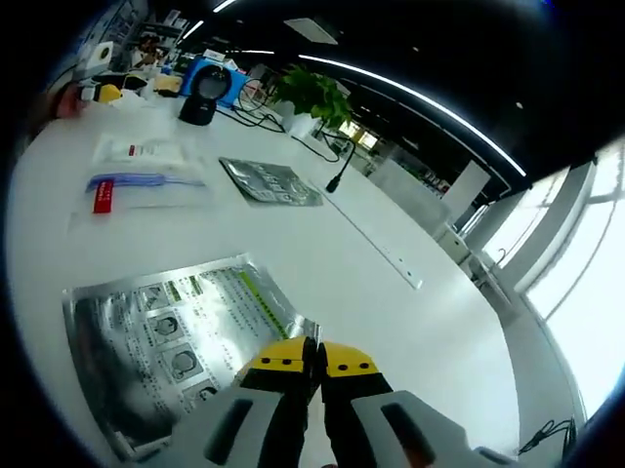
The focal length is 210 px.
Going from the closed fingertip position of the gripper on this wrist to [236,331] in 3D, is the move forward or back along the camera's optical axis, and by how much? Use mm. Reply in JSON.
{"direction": "back", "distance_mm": 22}

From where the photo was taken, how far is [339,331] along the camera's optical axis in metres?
0.156

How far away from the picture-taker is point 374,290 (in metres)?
0.235

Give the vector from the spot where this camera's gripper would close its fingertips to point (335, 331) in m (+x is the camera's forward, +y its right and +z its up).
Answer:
(0.026, -0.003, -0.017)

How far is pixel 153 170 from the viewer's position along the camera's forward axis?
0.149m

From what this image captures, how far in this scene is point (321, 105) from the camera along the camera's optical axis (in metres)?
0.679

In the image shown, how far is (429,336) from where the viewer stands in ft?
0.725

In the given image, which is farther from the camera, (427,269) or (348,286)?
(427,269)

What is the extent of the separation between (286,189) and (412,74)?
12.895 ft

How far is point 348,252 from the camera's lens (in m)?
0.270

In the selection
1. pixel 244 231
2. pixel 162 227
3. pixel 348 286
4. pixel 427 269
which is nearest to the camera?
pixel 162 227

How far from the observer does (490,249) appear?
2.516 metres

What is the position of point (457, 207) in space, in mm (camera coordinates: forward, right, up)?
(4124, 3123, 802)

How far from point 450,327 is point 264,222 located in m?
0.325

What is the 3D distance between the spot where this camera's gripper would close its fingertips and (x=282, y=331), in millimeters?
39

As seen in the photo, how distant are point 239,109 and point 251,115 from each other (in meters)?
0.058

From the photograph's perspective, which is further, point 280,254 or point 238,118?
point 238,118

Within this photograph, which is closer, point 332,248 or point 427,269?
point 332,248

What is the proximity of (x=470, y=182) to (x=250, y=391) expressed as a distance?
535.0 centimetres

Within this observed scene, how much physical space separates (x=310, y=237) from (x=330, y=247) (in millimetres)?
29

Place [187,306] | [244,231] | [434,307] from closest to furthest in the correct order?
1. [187,306]
2. [244,231]
3. [434,307]

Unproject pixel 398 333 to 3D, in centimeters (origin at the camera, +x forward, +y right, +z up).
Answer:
(19.5, 7.9, -9.9)

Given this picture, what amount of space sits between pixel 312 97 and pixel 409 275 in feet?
2.378

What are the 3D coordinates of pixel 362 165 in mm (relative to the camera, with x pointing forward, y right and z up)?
(3837, 745, 1492)

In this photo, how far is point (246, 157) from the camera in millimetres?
321

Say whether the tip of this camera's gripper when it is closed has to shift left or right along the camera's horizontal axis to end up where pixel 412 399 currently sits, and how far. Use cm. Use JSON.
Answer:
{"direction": "right", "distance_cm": 1.8}

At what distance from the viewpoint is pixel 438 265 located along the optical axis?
0.522 metres
